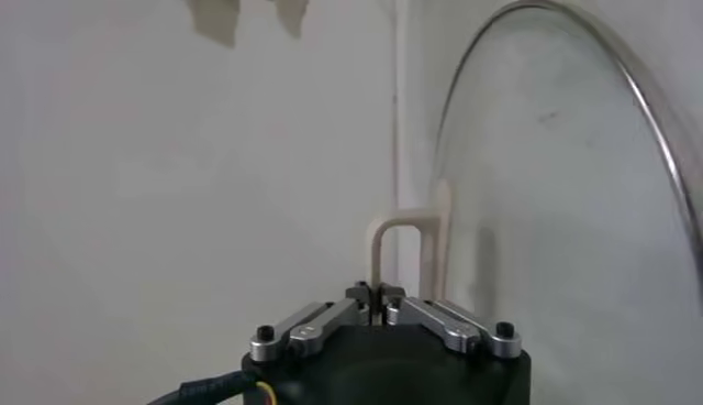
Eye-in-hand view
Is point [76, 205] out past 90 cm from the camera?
nope
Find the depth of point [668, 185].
approx. 10.1 cm
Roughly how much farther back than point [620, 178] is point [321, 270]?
approx. 54.5 cm
